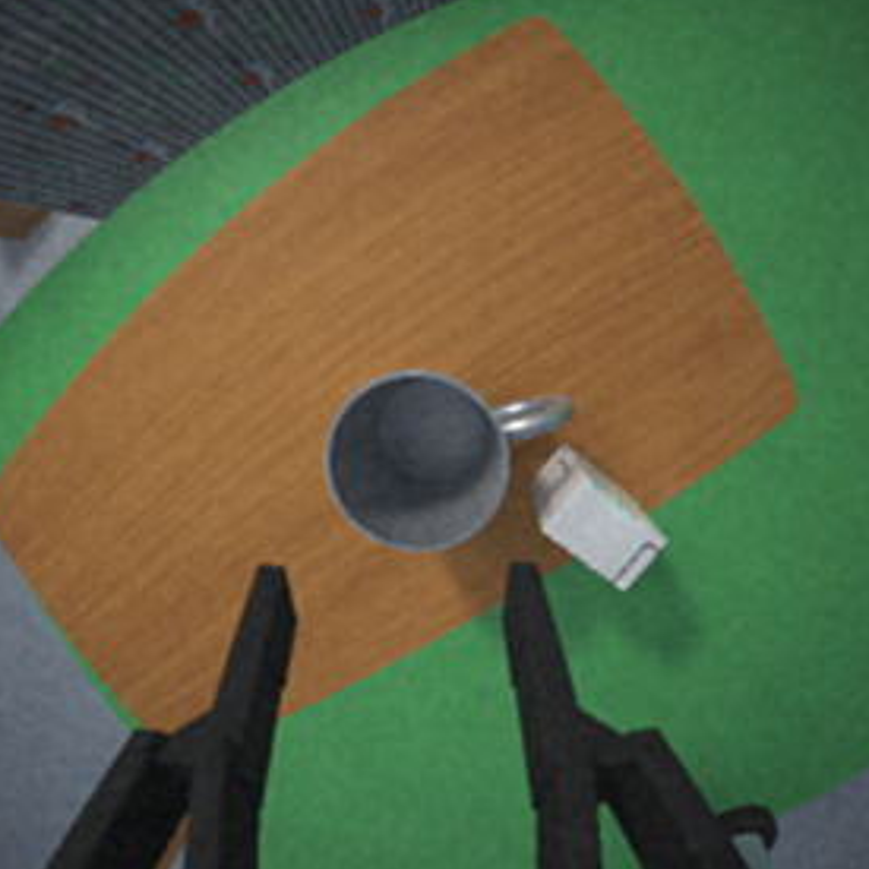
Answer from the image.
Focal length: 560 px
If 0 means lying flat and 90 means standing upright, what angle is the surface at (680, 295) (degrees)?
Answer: 0
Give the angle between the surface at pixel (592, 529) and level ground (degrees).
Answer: 0
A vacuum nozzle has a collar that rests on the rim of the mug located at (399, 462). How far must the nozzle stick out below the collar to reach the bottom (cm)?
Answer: 8.7
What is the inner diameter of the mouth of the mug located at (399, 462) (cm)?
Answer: 7.5
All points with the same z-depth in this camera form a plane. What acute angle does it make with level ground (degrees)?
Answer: 11
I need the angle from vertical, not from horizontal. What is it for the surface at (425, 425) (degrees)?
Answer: 90
